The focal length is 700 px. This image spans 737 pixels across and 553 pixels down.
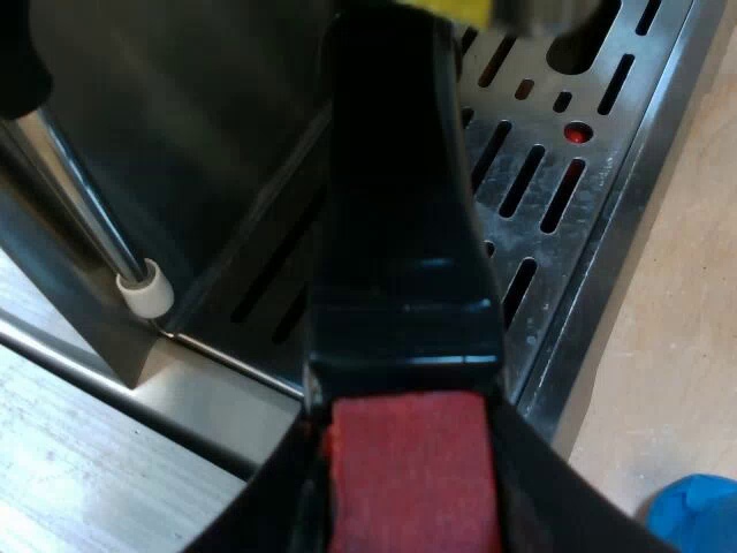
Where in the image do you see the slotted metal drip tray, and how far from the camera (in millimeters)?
(554,173), 263 millimeters

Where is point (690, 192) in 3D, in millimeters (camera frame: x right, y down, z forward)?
(146, -47, 328)

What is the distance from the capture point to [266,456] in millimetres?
94

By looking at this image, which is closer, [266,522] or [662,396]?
[266,522]

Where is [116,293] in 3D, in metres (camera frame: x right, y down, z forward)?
(-0.075, 0.000, 0.203)

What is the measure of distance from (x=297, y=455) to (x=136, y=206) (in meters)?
0.122

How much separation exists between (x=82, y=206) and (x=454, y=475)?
122mm

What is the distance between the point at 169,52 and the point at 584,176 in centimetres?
15.5

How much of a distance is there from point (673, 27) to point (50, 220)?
0.263 metres

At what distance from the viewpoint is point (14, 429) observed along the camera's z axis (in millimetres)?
222

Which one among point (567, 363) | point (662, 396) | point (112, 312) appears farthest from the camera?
point (662, 396)

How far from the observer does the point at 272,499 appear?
84 mm

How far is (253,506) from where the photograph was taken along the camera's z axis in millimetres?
82

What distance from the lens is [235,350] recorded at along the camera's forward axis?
0.746 feet

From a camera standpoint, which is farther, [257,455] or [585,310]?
[585,310]

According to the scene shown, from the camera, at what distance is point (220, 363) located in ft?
0.747

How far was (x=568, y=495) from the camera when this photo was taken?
0.273 ft

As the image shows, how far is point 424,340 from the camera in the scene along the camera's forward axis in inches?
3.53
